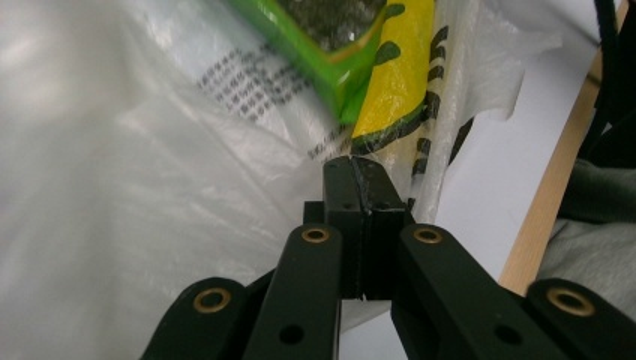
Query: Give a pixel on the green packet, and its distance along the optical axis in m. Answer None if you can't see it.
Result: [330, 45], 0.138 m
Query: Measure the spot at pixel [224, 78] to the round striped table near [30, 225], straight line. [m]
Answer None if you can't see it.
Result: None
